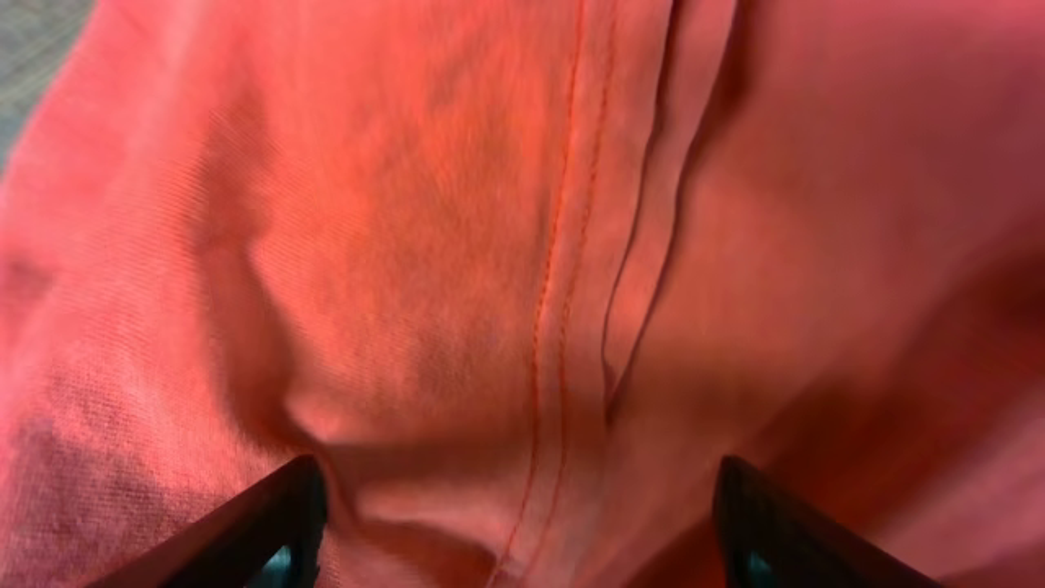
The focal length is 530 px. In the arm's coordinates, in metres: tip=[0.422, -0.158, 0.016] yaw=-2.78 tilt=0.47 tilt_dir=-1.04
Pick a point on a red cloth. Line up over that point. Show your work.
Red cloth: pixel (516, 252)
Going straight down, the gripper lands at: (522, 466)
Error right in the image ≈ -0.002 m
Error up in the image ≈ 0.042 m
Image right, in the arm's axes = (cos(yaw), sin(yaw)) = (cos(-2.78), sin(-2.78)) = (-0.935, -0.354)
Image up, in the arm's axes = (-sin(yaw), cos(yaw)) = (0.354, -0.935)
Move = error right * image right + error up * image up = -0.002 * (-0.935, -0.354) + 0.042 * (0.354, -0.935) = (0.017, -0.039) m
Target = tip + move = (0.422, -0.158) + (0.017, -0.039) = (0.439, -0.197) m
Distance to move = sqrt(0.017^2 + (-0.039)^2) = 0.043 m
Lined up before moving (within 0.02 m)? 0.043 >= 0.02, so no
